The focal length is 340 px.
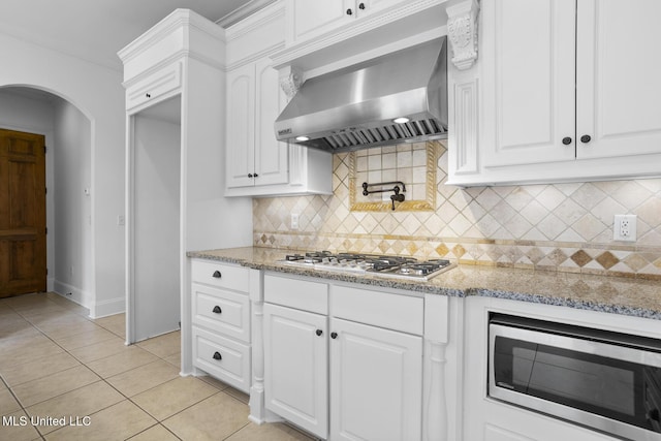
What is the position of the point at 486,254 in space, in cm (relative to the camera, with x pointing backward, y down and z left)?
(-187, 19, -86)

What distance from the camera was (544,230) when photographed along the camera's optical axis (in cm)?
172

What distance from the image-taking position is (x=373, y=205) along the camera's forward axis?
2.29m

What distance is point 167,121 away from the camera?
3.36 m

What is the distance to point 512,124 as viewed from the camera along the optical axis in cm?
152

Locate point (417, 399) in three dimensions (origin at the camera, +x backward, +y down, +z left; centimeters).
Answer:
(-140, 73, -36)

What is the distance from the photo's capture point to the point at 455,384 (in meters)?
1.33

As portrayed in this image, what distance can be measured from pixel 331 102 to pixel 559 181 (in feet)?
3.92

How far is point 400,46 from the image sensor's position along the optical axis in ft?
6.24

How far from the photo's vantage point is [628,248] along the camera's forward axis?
1537 mm

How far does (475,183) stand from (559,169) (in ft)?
1.11

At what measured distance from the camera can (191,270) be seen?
2541 mm

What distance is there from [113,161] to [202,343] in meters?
2.84

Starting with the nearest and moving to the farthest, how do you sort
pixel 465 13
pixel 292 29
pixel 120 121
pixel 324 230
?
pixel 465 13, pixel 292 29, pixel 324 230, pixel 120 121

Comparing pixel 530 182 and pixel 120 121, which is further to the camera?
pixel 120 121

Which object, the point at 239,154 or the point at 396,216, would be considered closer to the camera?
the point at 396,216

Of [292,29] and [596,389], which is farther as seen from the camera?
[292,29]

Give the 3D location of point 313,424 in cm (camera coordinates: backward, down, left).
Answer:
(-174, 104, 9)

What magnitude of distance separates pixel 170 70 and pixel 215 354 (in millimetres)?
2137

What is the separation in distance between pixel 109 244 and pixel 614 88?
470 cm

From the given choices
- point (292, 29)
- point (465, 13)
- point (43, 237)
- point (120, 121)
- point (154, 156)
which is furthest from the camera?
point (43, 237)

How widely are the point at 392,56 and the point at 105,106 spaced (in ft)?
12.3

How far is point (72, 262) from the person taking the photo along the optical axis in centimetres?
468
